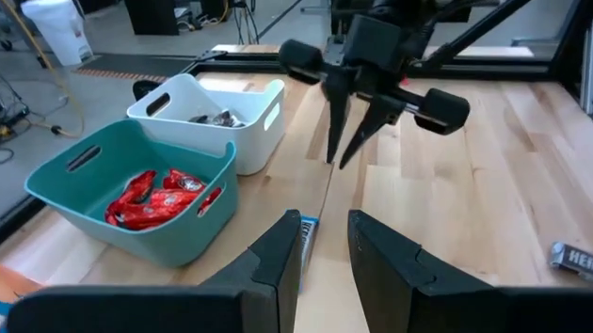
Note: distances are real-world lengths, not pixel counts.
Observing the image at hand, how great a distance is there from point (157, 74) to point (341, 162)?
122.42 inches

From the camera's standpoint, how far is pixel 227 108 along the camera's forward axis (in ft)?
1.661

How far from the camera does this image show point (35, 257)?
33.6 cm

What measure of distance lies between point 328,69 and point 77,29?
4.131 meters

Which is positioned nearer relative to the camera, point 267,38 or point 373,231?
point 373,231

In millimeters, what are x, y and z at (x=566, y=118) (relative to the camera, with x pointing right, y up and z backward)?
(410, 74, -458)

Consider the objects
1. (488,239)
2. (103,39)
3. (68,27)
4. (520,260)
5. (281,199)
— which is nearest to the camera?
(520,260)

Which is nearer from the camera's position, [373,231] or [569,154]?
[373,231]

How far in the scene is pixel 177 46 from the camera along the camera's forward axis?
3.542m

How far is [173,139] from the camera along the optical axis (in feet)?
1.296

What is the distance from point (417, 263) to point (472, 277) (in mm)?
11

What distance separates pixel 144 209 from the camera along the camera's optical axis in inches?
13.48

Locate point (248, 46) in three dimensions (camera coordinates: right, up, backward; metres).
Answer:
(-0.123, 0.311, -0.792)

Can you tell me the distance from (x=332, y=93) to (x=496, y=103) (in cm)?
36.6

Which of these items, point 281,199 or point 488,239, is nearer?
point 488,239

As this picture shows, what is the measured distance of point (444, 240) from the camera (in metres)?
0.312

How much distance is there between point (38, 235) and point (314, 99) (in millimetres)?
451

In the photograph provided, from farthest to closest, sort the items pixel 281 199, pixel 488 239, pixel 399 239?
pixel 281 199 > pixel 488 239 > pixel 399 239

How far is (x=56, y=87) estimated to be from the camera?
2903 mm

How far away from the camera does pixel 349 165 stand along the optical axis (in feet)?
1.360

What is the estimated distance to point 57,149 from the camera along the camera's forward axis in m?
2.084

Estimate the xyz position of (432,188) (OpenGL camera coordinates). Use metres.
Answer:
(0.166, -0.027, -0.370)

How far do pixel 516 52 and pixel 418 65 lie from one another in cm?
22.8
